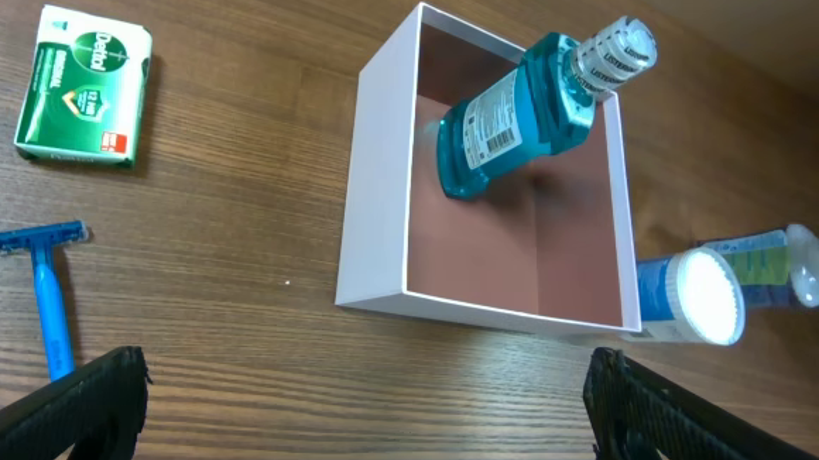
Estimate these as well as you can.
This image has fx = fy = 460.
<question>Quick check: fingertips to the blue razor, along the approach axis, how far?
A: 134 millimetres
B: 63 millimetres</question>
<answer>A: 134 millimetres</answer>
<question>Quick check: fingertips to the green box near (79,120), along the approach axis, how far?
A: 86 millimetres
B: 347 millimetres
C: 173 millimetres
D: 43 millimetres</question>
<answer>C: 173 millimetres</answer>
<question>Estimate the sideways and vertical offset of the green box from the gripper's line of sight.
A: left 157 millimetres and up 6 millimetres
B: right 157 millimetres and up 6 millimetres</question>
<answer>A: left 157 millimetres and up 6 millimetres</answer>
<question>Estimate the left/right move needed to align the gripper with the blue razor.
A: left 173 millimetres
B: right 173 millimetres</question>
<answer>A: left 173 millimetres</answer>
